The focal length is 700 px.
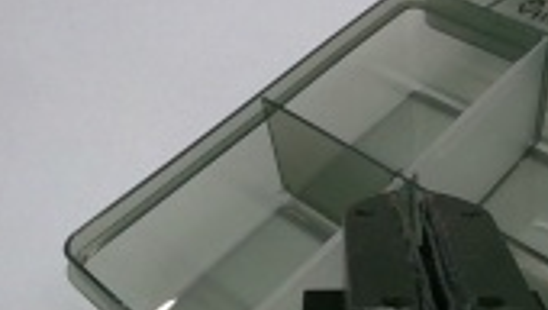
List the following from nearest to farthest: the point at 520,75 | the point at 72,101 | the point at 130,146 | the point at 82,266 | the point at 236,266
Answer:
the point at 82,266 < the point at 520,75 < the point at 236,266 < the point at 130,146 < the point at 72,101

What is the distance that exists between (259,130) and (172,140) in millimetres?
63

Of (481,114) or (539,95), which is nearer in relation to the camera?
(481,114)

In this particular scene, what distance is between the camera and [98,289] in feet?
0.495

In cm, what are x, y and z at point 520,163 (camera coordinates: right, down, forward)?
(7.5, 0.2, 20.8)

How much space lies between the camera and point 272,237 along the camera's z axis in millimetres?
204

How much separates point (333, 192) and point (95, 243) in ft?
0.207

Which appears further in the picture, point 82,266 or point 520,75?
point 520,75

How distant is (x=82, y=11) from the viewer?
12.26 inches

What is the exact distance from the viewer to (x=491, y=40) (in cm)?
20.1

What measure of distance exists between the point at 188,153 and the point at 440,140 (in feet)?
0.202

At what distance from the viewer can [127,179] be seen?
23.6 cm

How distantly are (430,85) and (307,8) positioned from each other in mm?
74

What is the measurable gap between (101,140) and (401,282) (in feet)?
0.610

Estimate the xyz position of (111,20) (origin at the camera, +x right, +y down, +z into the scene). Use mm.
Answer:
(-66, -55, 303)

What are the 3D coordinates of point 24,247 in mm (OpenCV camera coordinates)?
(-76, 28, 222)

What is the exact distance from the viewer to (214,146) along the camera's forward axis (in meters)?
0.182

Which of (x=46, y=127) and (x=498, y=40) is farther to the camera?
(x=46, y=127)

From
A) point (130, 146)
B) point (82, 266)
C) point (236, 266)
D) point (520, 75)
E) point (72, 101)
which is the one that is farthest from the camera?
point (72, 101)

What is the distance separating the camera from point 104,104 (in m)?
0.265

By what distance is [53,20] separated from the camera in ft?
1.015

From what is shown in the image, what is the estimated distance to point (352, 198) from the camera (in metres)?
0.182

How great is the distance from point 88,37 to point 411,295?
0.245 metres
